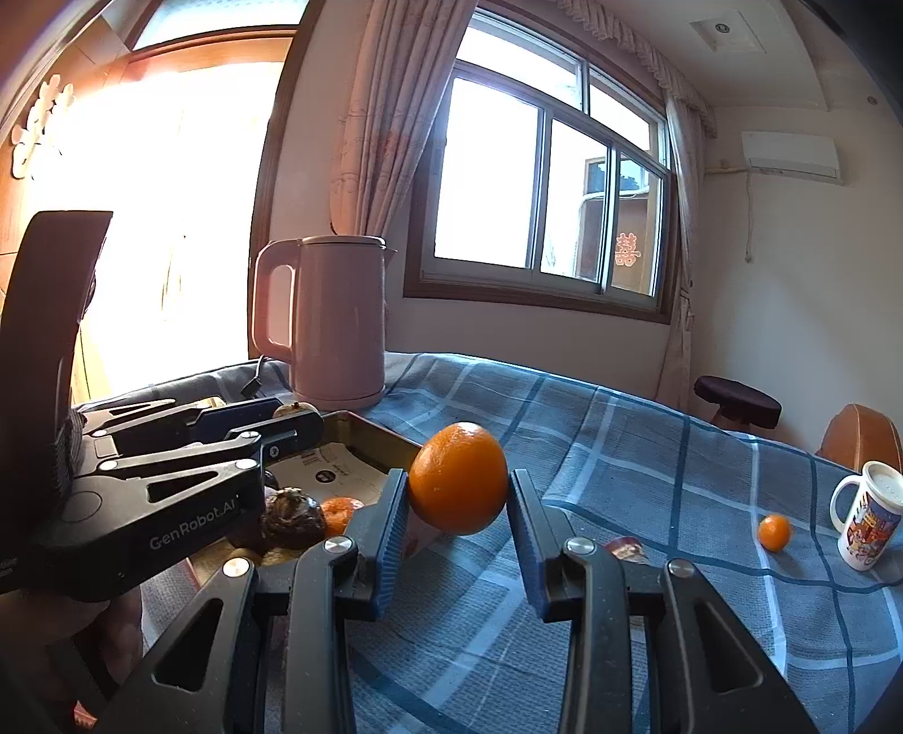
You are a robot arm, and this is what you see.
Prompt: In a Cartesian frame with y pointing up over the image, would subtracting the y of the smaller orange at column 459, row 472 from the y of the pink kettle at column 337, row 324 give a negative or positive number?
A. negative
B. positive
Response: B

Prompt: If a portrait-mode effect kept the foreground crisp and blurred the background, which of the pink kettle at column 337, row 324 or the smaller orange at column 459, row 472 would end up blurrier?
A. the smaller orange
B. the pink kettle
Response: B

